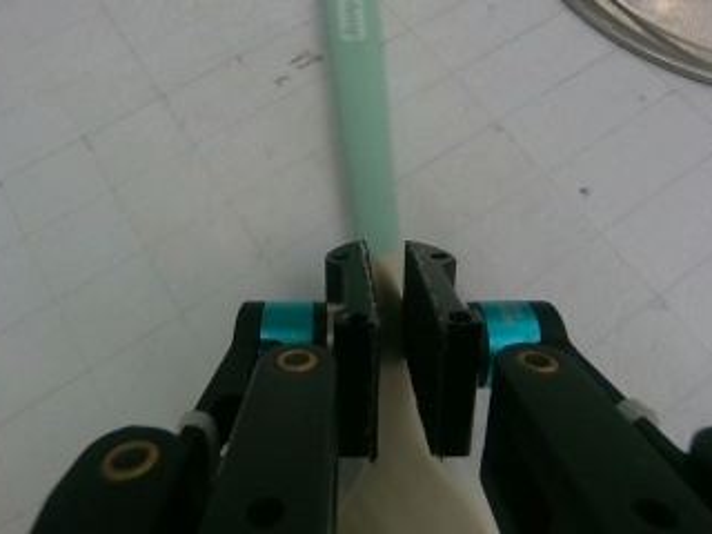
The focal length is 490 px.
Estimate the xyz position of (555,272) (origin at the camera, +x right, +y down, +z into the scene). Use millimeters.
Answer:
(47, 1, 117)

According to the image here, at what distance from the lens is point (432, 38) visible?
0.463ft

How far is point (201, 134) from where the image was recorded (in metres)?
0.128

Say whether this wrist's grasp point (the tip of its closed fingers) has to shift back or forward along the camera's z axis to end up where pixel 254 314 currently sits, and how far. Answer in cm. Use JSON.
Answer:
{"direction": "back", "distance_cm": 3.3}

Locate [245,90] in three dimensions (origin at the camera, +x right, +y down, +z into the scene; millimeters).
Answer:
(-31, -49, 133)

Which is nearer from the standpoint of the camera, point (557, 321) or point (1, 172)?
point (557, 321)

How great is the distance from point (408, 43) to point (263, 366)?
0.368ft

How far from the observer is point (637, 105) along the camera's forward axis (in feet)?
0.442

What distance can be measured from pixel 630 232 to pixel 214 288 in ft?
0.335

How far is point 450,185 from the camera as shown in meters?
0.124

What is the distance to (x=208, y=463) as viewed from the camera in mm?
60

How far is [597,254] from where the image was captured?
119 mm

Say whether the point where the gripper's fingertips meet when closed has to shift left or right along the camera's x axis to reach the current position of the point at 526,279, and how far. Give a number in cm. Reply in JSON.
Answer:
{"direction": "right", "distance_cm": 3.6}

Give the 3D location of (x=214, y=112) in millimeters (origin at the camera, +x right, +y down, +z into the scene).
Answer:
(-39, -42, 131)

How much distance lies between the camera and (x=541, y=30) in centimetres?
14.3

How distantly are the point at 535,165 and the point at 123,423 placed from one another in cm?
11.7

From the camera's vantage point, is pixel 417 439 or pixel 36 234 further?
pixel 36 234

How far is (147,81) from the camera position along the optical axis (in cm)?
13.4

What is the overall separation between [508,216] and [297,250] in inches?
2.09

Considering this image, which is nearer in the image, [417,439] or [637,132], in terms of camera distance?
[417,439]

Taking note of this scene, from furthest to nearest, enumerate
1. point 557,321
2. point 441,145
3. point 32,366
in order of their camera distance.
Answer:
point 441,145 → point 32,366 → point 557,321

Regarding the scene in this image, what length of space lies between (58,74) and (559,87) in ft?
0.465

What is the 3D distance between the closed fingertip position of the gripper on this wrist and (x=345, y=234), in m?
0.017

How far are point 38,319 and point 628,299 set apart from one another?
5.44 inches

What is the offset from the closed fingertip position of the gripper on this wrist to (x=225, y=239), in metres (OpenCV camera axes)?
(-0.036, -0.013, 0.005)

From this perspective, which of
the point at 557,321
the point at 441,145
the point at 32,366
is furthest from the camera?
the point at 441,145

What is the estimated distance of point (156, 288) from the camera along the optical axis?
0.113 m
